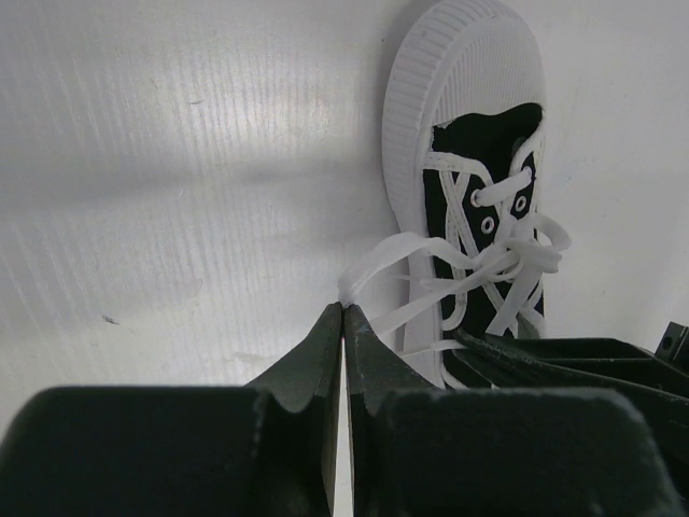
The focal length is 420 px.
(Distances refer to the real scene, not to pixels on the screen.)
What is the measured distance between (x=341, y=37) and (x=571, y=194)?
229mm

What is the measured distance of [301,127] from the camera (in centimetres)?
19.6

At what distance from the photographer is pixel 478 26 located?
17.8cm

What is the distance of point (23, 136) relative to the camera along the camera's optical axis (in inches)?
5.76

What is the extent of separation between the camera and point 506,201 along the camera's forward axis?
0.703 feet

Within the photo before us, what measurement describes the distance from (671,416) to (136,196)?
21.2cm

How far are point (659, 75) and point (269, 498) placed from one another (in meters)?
0.409

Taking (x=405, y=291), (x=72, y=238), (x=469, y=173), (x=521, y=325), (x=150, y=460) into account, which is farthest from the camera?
(x=405, y=291)

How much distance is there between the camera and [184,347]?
212 millimetres

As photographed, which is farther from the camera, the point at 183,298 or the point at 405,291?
the point at 405,291

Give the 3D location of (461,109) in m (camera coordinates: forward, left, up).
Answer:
(0.188, -0.051, 0.070)

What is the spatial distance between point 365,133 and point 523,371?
0.134 meters

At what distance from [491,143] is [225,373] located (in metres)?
0.183

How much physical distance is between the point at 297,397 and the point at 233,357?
0.170 m

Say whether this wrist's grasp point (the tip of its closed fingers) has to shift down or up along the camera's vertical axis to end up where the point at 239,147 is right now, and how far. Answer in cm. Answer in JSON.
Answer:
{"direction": "up", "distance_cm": 6.9}

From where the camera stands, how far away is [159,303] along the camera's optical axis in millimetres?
196

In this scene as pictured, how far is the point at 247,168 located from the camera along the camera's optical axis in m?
0.191

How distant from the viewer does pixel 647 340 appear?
53.9 cm

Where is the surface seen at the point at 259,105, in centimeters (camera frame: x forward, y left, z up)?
(18.2, 3.8, 6.9)

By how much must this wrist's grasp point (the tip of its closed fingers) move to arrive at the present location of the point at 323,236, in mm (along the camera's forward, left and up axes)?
(78, 12, 33)

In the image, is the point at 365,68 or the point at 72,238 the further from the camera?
the point at 365,68

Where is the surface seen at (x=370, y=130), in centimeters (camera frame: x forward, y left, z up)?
(21.5, -1.2, 6.8)

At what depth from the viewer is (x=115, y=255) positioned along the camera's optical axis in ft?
0.584

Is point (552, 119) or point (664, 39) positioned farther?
point (664, 39)

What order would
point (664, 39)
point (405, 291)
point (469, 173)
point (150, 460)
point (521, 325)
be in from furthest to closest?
point (664, 39), point (405, 291), point (521, 325), point (469, 173), point (150, 460)

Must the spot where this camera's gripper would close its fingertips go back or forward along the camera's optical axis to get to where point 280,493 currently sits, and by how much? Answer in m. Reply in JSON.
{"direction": "back", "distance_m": 0.105}

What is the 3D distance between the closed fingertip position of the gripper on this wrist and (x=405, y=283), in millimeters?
124
